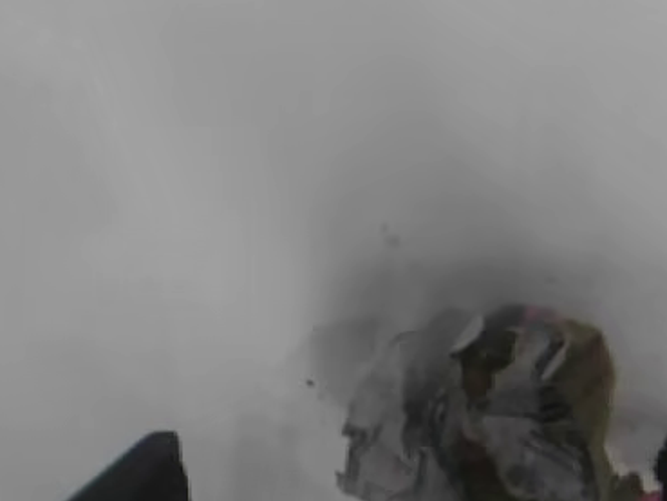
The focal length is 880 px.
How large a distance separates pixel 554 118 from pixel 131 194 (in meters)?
0.07

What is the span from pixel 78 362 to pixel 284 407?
33 millimetres

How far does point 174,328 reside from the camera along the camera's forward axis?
0.14 meters

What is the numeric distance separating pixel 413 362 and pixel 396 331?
13 millimetres

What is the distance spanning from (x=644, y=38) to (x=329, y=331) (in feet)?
0.22

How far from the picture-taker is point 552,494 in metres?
0.13

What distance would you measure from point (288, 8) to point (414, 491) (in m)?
0.07

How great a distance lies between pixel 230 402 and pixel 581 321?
0.06 m

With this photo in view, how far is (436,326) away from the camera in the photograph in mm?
144

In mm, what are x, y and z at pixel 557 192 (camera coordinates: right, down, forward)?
(36, -9, 139)

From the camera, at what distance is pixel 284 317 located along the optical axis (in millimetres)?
144

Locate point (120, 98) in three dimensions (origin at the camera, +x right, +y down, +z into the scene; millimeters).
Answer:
(-32, -23, 138)

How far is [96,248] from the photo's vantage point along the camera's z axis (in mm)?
143

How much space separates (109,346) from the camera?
0.15 metres

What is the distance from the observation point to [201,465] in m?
0.15

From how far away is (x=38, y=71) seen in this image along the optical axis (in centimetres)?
13.8

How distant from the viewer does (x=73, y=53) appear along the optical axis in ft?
0.45

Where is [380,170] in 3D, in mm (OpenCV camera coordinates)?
(7, -12, 139)
